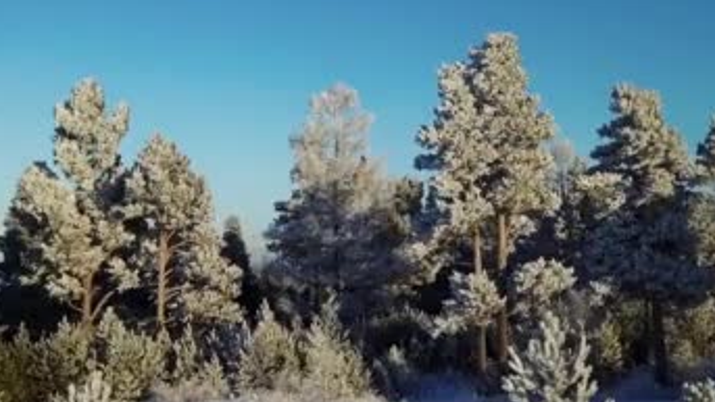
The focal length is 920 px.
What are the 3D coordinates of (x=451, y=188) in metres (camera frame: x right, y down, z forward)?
(2.41, -0.31, 24.35)

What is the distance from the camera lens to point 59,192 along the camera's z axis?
92.0 ft

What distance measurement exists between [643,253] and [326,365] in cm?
836

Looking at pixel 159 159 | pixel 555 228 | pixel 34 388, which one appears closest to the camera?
pixel 34 388

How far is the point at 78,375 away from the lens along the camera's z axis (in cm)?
1947

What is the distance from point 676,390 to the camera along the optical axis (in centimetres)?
2166

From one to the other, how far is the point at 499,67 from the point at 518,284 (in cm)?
578

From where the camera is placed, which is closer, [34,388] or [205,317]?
[34,388]

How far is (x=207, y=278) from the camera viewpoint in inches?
1158

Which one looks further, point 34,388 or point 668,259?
point 668,259

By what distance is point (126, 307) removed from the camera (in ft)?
106

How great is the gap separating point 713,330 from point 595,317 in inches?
123

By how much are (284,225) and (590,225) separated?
33.3 feet

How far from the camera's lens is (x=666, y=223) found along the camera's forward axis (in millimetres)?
22826

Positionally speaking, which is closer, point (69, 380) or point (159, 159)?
point (69, 380)

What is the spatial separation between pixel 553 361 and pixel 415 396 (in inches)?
575

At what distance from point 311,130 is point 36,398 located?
16.1 m

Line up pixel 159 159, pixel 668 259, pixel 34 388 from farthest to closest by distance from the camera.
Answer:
pixel 159 159, pixel 668 259, pixel 34 388

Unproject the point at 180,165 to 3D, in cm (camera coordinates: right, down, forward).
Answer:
(-576, -116, 2947)

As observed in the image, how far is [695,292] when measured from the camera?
22449 mm

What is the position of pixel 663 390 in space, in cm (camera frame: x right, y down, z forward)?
(701, 439, 2183)

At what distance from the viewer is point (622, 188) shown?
2421 centimetres

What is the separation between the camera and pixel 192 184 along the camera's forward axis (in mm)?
29568
